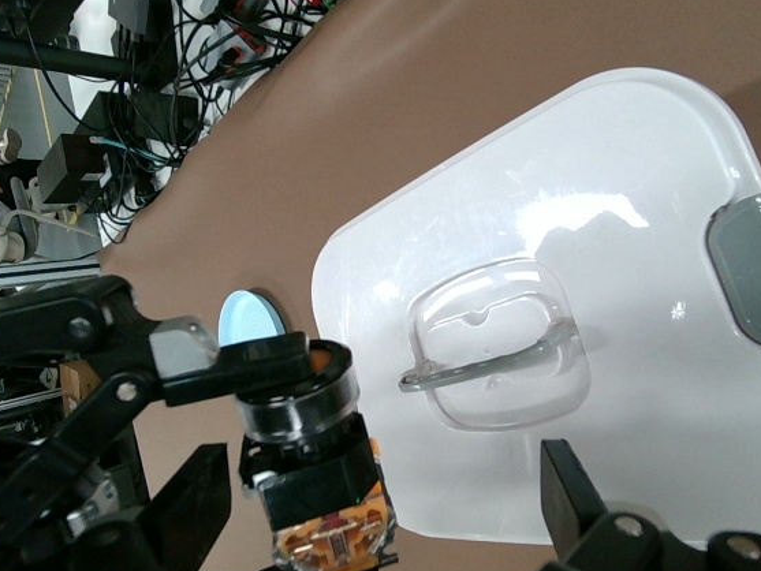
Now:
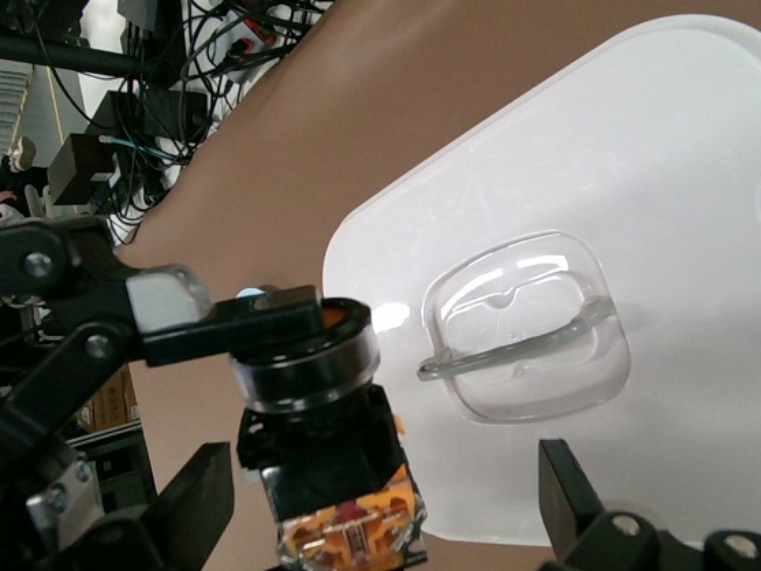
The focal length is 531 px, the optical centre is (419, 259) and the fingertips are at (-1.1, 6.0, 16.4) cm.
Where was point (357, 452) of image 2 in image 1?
[340, 473]
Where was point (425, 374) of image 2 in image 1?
[406, 386]
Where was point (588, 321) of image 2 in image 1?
[552, 342]
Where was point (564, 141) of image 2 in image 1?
[534, 176]
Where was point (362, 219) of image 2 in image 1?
[350, 234]
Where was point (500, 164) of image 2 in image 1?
[476, 193]
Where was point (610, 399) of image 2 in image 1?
[573, 410]
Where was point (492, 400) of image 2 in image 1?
[468, 409]
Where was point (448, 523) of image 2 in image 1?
[431, 522]
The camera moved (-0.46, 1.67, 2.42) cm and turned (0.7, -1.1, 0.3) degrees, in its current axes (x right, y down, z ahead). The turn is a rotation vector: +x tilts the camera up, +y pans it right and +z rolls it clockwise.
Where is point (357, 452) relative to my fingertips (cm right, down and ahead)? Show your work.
Match in image 1: (340, 473)
Lens distortion: small
Without the rotation = (340, 473) rotated by (-0.7, 1.1, -0.3) degrees = (351, 480)
Disparity in y = 480 − 452 = 28 px
Pixels from centre = 480 − 259 = 221 px
Depth = (focal length × move down − pixels from centre × move ahead) / disparity = (531 × 1.67 − 221 × 2.42) / 28 = (886.77 − 534.82) / 28 = 351.95 / 28 = 12.6 cm
Right of the camera = (x − centre x) × depth / focal length = (357 − 419) × 12.6 / 531 = -1.5 cm
Down from the camera = (y − centre y) × depth / focal length = (452 − 259) × 12.6 / 531 = 4.6 cm
Offset = (right, down, depth) − fingertips = (-1.5, 4.6, 12.6) − (-1.1, 6.0, 16.4) = (-0.4, -1.4, -3.8) cm
Between the fingers? maybe
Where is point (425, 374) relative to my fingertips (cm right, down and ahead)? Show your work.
Match in image 1: (406, 386)
Lens distortion: small
Without the rotation = (406, 386) rotated by (-0.7, 1.1, -0.3) degrees = (417, 393)
Disparity in y = 393 − 374 = 19 px
Pixels from centre = 393 − 259 = 134 px
Depth = (focal length × move down − pixels from centre × move ahead) / disparity = (531 × 1.67 − 134 × 2.42) / 19 = (886.77 − 324.28) / 19 = 562.49 / 19 = 29.6 cm
Right of the camera = (x − centre x) × depth / focal length = (425 − 419) × 29.6 / 531 = 0.3 cm
Down from the camera = (y − centre y) × depth / focal length = (374 − 259) × 29.6 / 531 = 6.4 cm
Offset = (right, down, depth) − fingertips = (0.3, 6.4, 29.6) − (-1.1, 6.0, 16.4) = (1.4, 0.4, 13.2) cm
Between the fingers? no
